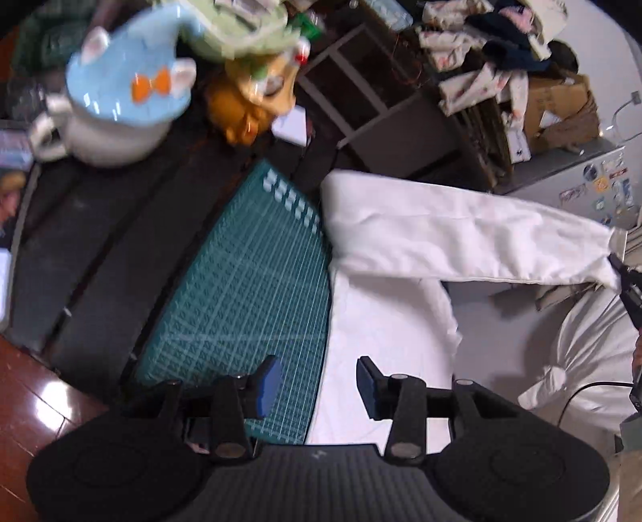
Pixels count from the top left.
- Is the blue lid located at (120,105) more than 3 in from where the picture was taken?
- Yes
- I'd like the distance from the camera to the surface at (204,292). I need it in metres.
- 0.235 m
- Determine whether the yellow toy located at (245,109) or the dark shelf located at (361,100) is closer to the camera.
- The yellow toy
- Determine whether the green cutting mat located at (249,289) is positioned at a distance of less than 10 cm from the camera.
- No
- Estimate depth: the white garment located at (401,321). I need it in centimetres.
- 46.1 cm
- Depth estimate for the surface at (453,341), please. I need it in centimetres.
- 62.1 cm
